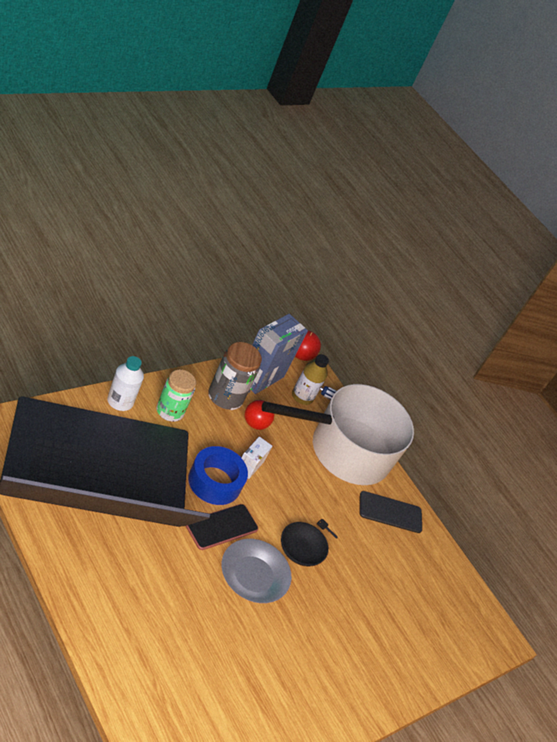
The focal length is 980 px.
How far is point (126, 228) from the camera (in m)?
3.713
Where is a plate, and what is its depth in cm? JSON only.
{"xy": [256, 571], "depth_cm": 191.1}
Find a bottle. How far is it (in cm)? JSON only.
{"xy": [311, 380], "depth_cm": 221.9}
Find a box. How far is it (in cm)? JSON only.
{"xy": [277, 350], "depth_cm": 214.3}
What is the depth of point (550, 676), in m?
2.968
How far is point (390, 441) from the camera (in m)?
2.258
